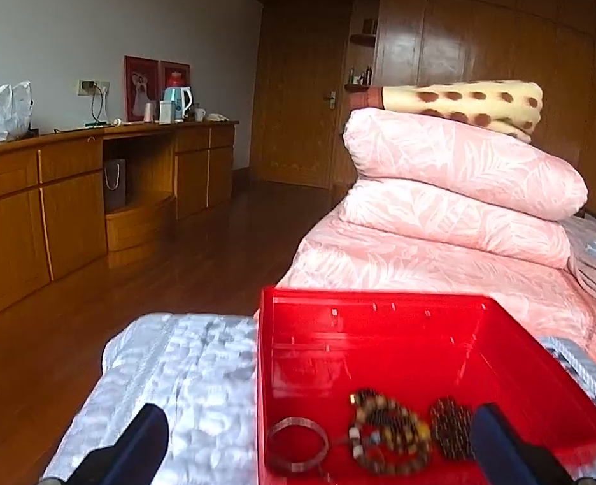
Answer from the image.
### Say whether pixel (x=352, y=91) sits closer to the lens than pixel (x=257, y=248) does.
No.

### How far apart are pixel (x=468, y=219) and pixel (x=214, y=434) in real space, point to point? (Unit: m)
Roughly 0.84 meters.

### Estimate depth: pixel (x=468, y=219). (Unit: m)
Roughly 0.92 meters.

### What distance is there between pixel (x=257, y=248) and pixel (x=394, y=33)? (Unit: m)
Roughly 2.29 meters.

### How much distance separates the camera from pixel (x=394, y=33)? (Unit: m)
Roughly 3.02 meters.

